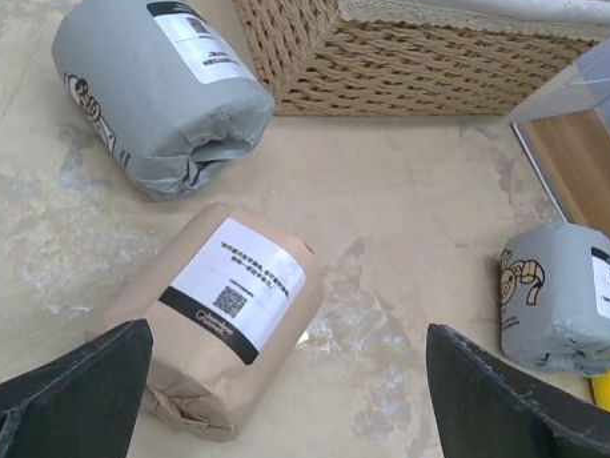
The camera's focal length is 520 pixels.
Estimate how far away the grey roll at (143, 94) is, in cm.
35.7
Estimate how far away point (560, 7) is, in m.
0.444
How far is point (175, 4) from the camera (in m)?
0.349
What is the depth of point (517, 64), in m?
0.539
